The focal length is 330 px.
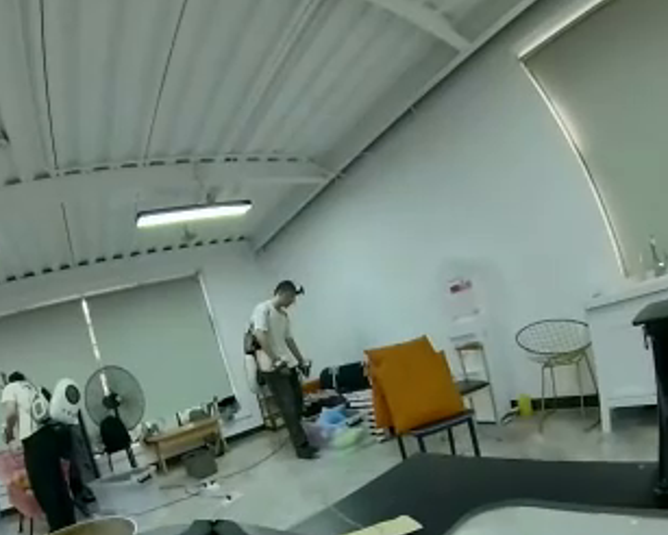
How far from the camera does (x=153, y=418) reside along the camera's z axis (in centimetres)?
360.4

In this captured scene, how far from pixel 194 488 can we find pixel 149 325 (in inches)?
97.49

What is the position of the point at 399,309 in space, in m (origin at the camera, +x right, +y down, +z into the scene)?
(0.690, 0.427, 3.608)

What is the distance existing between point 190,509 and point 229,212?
2874mm

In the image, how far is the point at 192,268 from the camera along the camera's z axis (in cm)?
465.3

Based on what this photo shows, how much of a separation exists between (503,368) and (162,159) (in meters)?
3.446

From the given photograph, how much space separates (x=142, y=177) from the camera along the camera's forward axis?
262.5 cm

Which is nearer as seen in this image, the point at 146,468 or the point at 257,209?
the point at 146,468

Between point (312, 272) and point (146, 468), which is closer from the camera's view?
point (146, 468)

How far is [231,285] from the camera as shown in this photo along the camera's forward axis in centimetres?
494.7

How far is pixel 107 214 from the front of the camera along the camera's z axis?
2.993 m

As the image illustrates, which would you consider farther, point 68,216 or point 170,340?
point 170,340

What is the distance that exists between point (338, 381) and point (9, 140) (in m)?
4.259

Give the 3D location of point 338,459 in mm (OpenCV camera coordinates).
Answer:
(127, 1643, 2616)

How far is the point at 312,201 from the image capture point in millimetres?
4471

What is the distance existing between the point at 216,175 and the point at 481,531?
3295 millimetres

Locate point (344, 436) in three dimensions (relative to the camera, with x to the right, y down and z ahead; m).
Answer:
(0.173, 1.514, 2.837)

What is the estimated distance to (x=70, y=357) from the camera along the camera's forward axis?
3.208 meters

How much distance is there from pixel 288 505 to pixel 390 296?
7.781 ft

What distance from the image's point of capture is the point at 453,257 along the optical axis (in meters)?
3.166

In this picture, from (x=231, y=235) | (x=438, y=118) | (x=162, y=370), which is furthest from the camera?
(x=231, y=235)

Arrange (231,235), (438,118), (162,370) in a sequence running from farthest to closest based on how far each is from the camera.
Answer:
(231,235) > (162,370) > (438,118)

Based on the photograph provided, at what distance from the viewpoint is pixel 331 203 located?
4.226 meters
